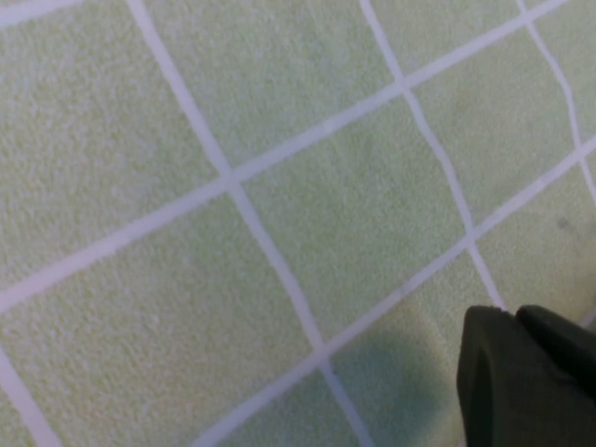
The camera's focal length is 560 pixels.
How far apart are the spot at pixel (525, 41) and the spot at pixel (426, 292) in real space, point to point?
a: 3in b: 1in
a
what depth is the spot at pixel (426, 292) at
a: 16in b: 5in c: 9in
b
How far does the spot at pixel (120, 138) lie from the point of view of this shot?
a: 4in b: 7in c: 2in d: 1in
a
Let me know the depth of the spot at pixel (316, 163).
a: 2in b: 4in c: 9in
b
